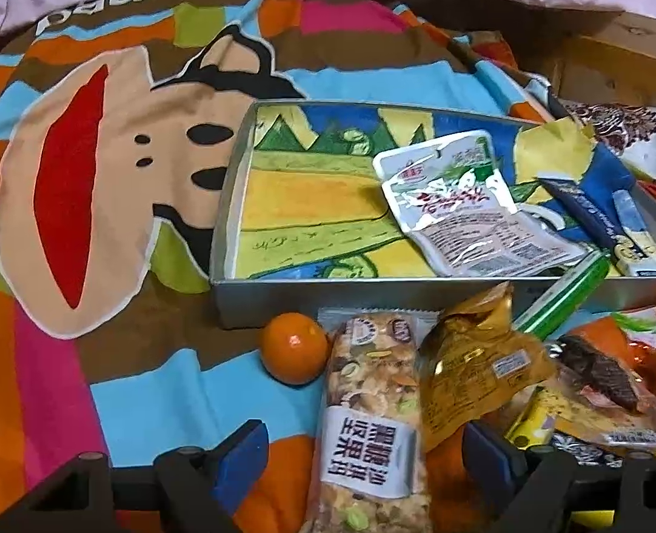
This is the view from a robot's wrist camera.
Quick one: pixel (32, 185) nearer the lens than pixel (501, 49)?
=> yes
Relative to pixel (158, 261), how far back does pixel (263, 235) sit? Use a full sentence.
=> With pixel (158, 261) set to zero depth, pixel (263, 235) sits at 5.1 centimetres.
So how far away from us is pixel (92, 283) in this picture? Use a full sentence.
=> Seen from the camera, pixel (92, 283) lies at a depth of 23.3 centimetres.
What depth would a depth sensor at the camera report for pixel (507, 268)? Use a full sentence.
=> Pixel (507, 268) has a depth from the camera of 26.1 centimetres.
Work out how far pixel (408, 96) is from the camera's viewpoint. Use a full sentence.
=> From the lens, pixel (408, 96) is about 46.7 centimetres away.
